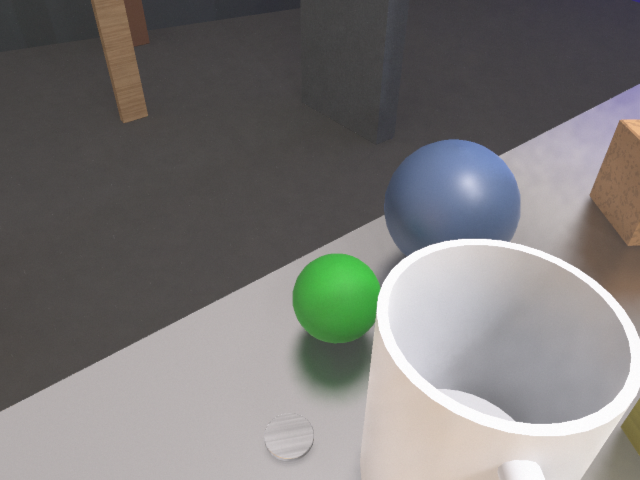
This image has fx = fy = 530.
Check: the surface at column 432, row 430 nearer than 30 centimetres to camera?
Yes.
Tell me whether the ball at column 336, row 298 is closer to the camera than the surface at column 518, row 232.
Yes.
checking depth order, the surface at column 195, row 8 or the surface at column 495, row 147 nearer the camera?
The surface at column 495, row 147.
